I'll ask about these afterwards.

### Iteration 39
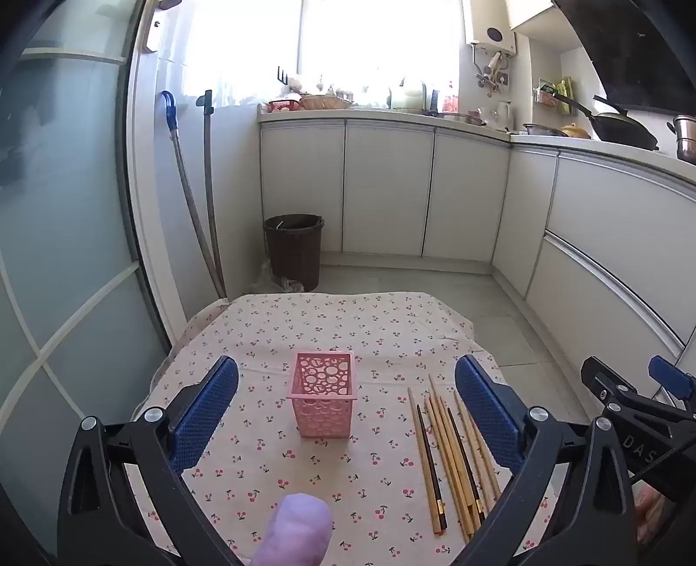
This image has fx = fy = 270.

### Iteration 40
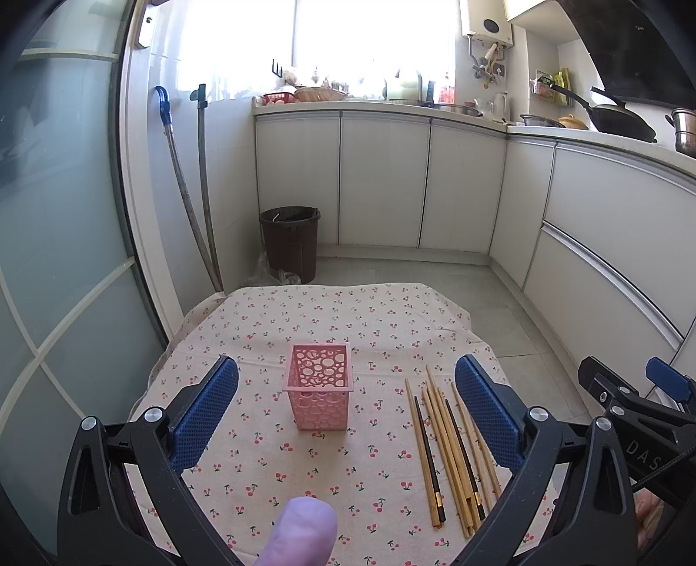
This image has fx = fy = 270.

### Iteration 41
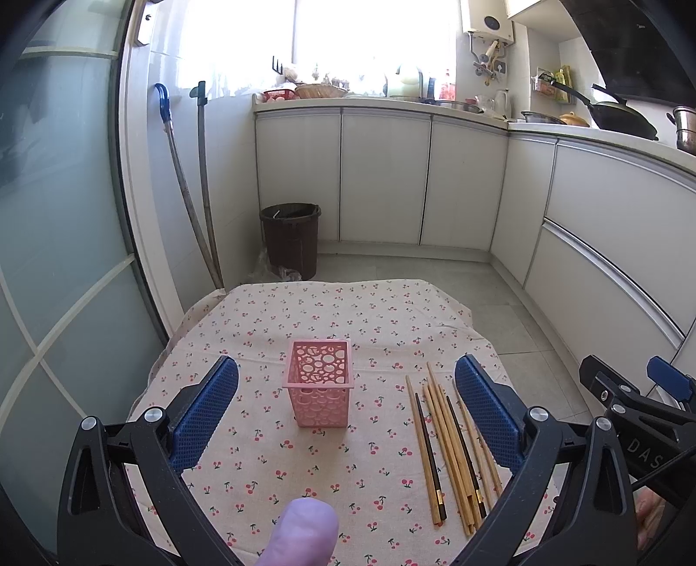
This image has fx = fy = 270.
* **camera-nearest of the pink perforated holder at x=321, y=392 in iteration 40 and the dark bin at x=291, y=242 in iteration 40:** The pink perforated holder.
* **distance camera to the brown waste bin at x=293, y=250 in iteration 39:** 104.3 cm.

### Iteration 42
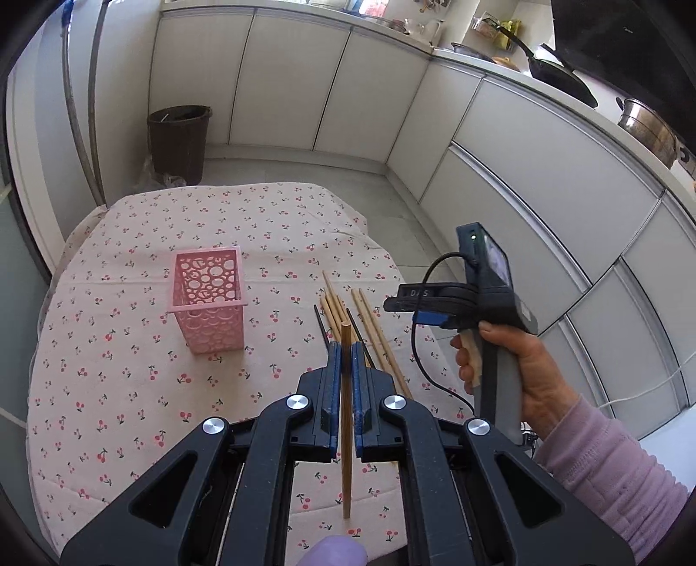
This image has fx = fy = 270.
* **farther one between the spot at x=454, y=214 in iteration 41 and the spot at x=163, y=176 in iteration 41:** The spot at x=454, y=214 in iteration 41.
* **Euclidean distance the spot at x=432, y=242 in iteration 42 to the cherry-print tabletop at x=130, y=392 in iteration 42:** 111.7 cm.
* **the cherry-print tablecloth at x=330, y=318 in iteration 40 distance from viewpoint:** 52.9 cm.
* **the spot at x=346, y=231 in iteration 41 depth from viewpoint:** 130.0 cm.
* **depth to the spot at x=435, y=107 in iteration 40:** 113.7 cm.
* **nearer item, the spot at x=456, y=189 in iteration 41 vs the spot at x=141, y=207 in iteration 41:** The spot at x=141, y=207 in iteration 41.
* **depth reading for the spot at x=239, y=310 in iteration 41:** 54.0 cm.
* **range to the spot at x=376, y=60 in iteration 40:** 132.7 cm.
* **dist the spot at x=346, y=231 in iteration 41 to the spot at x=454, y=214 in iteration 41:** 54.7 cm.
